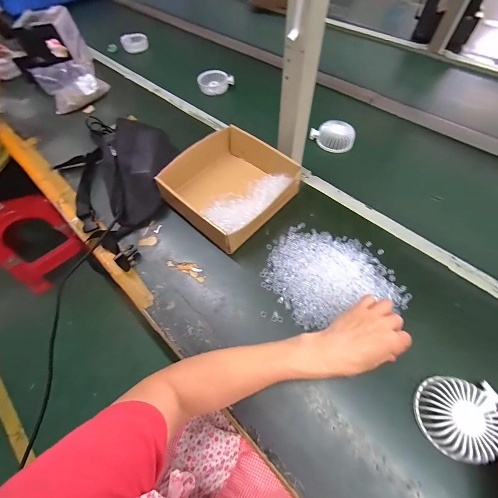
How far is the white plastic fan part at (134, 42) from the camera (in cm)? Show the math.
Endpoints: (120, 43), (149, 43)
Actual span ≈ 10.8 cm
Apparent span = 149 - 120 = 29 px
Focal length ≈ 260 px
Depth = focal length · actual span / apparent span = 260 · 10.8 / 29 = 96.8 cm
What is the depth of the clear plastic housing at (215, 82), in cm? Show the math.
Endpoints: (197, 82), (234, 82)
Actual span ≈ 11.6 cm
Apparent span = 234 - 197 = 37 px
Depth = focal length · actual span / apparent span = 260 · 11.6 / 37 = 81.5 cm
